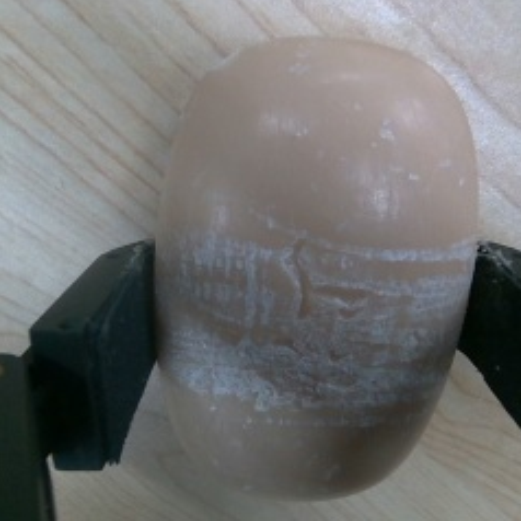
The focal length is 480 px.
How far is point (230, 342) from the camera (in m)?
0.07
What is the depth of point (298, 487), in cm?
8.2
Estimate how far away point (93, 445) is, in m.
0.07
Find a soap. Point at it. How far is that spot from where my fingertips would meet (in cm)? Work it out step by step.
Where the fingertips would meet: at (321, 285), depth ≈ 11.2 cm
Soap: at (318, 228), depth ≈ 6.9 cm
Ahead = object depth − fingertip depth = 6.9 − 11.2 = -4.3 cm
Right of the fingertips ≈ -0.4 cm
Down from the fingertips ≈ -1.1 cm
Straight-line distance = √(ahead² + right² + down²) = √((-4.3)² + (-0.4)² + (-1.1)²) = 4.5 cm
